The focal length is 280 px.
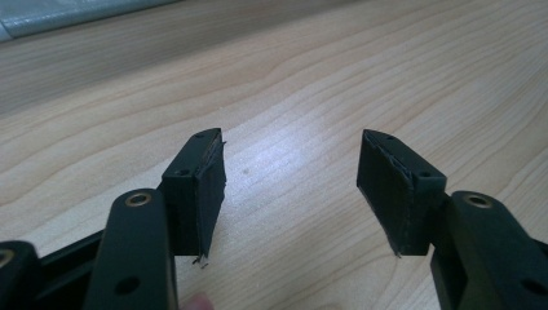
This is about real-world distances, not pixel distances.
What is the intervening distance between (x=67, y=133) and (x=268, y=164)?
97 mm

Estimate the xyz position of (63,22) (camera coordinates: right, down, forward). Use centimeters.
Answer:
(-11.7, -7.4, 15.5)

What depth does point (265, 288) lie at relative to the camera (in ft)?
0.40

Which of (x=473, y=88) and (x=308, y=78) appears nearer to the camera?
(x=308, y=78)

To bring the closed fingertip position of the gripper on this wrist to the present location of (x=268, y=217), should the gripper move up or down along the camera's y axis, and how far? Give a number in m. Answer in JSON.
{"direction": "down", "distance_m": 0.035}

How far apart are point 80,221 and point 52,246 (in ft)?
0.04

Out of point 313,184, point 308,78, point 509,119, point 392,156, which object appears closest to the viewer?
point 392,156

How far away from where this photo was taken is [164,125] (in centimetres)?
14.4

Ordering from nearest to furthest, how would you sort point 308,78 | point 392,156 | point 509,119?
point 392,156 → point 308,78 → point 509,119

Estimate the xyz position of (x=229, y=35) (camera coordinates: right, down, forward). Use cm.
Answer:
(-2.9, -7.7, 18.0)

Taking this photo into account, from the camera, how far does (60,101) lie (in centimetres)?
13.8

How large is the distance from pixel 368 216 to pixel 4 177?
16.8 cm

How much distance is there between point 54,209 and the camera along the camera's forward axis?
117mm

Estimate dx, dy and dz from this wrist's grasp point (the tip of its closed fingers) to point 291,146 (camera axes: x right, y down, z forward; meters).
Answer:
(0.005, 0.000, 0.046)

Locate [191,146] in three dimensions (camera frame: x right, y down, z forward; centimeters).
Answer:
(-2.7, -0.3, 9.1)

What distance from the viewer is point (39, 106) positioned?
13.4 cm

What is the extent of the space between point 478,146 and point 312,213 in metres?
0.13

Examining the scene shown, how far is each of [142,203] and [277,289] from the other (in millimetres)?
77

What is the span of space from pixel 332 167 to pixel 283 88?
56mm

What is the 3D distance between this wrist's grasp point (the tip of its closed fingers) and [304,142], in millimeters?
51

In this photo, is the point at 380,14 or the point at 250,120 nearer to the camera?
the point at 250,120

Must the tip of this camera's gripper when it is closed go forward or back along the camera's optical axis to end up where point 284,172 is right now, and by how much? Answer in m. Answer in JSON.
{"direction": "forward", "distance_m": 0.039}

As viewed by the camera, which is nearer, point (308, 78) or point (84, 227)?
point (84, 227)

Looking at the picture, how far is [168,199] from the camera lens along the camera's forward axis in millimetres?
76

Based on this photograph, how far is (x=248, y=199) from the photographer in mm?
136

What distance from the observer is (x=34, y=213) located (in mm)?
115

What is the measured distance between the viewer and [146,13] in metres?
0.17
